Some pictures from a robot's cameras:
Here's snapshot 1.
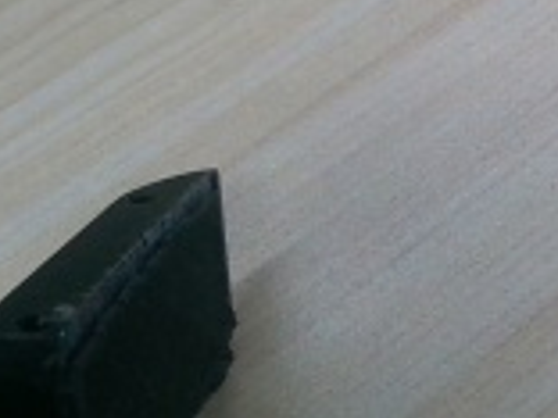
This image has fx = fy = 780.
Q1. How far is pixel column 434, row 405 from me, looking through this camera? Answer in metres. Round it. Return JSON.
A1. {"result_m": 0.10}

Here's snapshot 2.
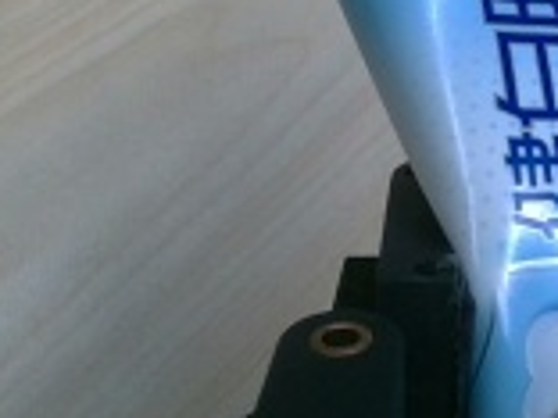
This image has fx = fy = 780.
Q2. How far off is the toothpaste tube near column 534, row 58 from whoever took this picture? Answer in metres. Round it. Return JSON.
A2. {"result_m": 0.08}

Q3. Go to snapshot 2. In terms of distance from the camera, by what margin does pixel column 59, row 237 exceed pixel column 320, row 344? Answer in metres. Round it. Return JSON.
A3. {"result_m": 0.10}

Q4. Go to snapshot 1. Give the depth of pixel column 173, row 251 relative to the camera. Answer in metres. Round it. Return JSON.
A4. {"result_m": 0.08}

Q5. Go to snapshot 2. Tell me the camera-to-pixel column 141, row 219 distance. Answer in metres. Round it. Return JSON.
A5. {"result_m": 0.17}

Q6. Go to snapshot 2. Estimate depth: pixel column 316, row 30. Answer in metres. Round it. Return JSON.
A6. {"result_m": 0.19}

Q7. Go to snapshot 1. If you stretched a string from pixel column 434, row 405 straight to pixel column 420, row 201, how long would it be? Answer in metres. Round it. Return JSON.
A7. {"result_m": 0.03}

